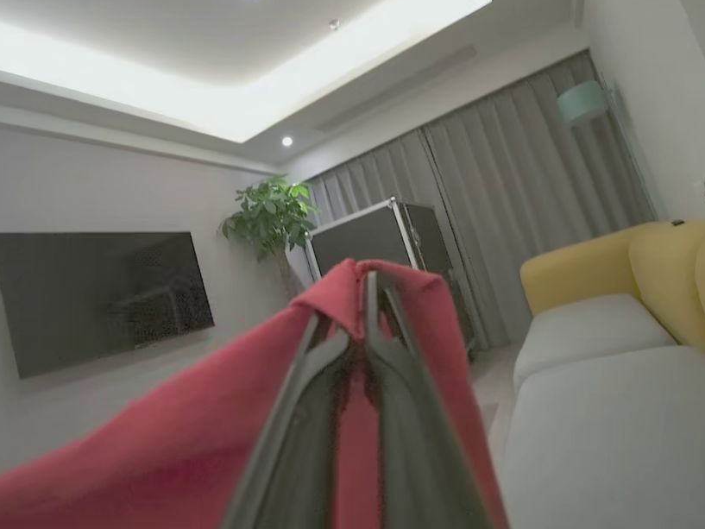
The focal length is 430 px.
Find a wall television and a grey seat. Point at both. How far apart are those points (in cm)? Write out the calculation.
Wall television: at (100, 297), depth ≈ 233.5 cm
Grey seat: at (667, 442), depth ≈ 77.2 cm
Difference across the image ≈ 199.2 cm
Depth difference = 233.5 - 77.2 = 156.3 cm
Distance = sqrt(difference across the image^2 + depth difference^2) = sqrt(199.2^2 + 156.3^2) = 253.2 cm
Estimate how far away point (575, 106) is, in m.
2.845
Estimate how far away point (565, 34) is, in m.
3.266
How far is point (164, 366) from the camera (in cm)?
263.0
